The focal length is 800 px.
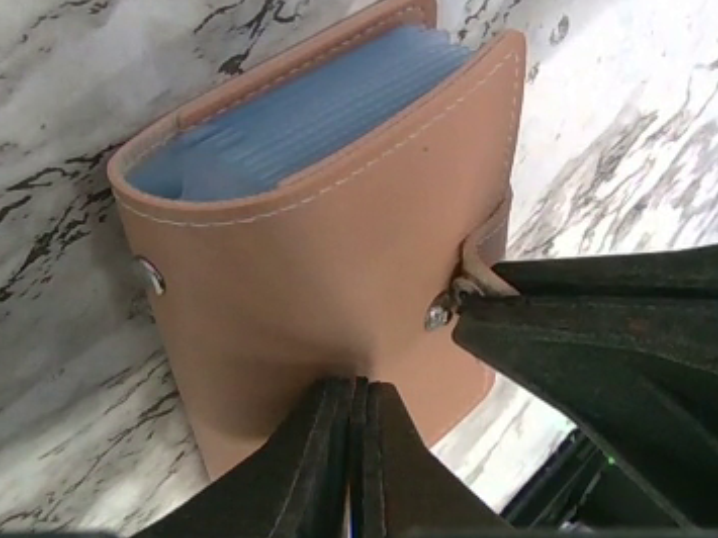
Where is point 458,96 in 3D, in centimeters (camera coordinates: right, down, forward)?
(1.6, -2.7, 12.6)

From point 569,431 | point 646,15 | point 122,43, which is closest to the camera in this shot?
point 122,43

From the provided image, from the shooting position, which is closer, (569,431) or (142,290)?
(142,290)

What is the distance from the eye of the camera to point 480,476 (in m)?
0.337

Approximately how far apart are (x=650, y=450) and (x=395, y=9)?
9.6 cm

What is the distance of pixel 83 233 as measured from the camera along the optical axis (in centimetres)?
12.1

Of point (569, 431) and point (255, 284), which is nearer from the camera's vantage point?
point (255, 284)

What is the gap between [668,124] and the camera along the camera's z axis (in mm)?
295

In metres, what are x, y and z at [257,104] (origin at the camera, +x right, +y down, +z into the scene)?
(-0.016, -0.026, 0.126)

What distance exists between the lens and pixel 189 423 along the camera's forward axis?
16.4 cm

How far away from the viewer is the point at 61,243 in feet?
0.388

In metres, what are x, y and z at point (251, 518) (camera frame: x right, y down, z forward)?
(-0.011, 0.026, 0.081)

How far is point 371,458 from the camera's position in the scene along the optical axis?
10.0cm

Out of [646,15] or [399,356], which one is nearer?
[399,356]

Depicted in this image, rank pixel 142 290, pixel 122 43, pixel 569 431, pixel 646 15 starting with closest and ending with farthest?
pixel 122 43 < pixel 142 290 < pixel 646 15 < pixel 569 431

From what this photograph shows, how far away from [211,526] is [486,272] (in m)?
0.087

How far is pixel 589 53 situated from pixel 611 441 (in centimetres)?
11.4

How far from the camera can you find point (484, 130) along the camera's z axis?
13.7 centimetres

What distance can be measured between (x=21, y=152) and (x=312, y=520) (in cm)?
6.2

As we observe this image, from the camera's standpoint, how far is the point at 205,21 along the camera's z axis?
11.8 centimetres

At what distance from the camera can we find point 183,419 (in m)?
0.161

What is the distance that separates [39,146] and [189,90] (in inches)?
0.97

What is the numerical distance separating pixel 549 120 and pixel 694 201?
197 millimetres
